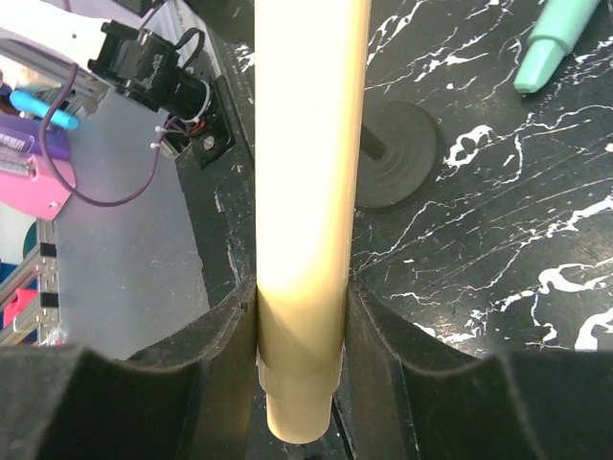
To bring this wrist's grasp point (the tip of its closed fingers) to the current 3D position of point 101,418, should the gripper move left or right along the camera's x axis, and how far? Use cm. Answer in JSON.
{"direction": "left", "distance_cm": 1.9}

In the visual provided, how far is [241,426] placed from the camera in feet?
0.310

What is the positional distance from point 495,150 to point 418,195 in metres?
0.071

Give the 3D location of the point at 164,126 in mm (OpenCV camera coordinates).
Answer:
(-227, -172, 595)

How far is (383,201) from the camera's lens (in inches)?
13.43

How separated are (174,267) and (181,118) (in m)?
0.210

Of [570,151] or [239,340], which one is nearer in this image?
[239,340]

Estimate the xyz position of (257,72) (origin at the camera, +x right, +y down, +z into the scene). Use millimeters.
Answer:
(-14, -46, 107)

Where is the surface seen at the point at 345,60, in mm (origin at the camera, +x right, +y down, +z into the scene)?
(10, -46, 101)

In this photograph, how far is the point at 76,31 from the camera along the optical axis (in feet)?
1.413

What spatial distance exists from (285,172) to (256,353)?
65 mm

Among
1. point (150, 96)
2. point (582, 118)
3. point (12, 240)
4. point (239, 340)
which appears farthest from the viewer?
point (12, 240)

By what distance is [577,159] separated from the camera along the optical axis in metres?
0.273

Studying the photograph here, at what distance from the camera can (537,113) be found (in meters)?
0.294

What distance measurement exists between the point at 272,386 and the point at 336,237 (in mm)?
63

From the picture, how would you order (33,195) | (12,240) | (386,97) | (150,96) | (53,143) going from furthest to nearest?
(12,240) → (53,143) → (33,195) → (150,96) → (386,97)

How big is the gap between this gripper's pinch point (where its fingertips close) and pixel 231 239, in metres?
0.328

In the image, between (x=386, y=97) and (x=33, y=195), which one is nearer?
(x=386, y=97)

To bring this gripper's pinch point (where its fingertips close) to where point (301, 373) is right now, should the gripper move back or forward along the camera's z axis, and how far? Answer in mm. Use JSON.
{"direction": "back", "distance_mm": 18}

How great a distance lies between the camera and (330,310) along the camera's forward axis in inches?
4.93

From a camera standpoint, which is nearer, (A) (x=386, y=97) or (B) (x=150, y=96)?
(A) (x=386, y=97)

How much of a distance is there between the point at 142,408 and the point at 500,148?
32.8 cm

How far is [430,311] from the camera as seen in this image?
31.1cm

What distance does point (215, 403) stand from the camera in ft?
0.221

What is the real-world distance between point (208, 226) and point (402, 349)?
441 mm

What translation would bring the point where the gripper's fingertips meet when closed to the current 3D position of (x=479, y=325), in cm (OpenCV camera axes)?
(13.5, 5.1, 13.9)

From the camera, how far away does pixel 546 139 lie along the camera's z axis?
0.942 feet
